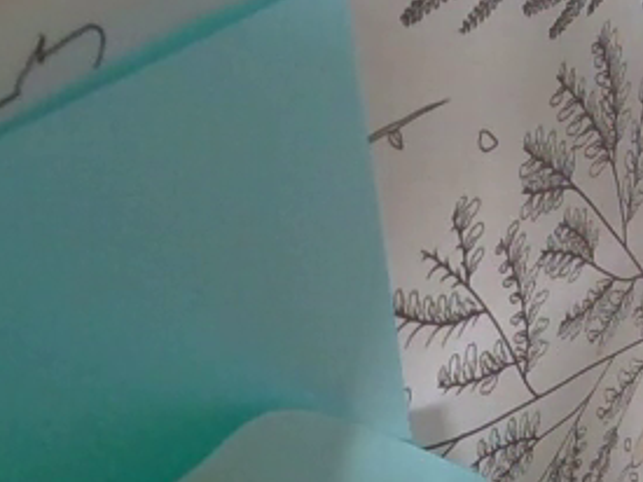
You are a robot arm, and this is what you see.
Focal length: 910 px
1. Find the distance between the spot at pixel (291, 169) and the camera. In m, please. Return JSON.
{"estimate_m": 0.082}
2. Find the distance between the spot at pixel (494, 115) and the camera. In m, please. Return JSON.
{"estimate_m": 0.105}
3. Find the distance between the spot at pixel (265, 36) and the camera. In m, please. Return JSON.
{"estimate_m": 0.075}
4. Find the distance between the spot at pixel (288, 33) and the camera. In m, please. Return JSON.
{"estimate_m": 0.077}
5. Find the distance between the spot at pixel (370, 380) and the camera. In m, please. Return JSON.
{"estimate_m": 0.099}
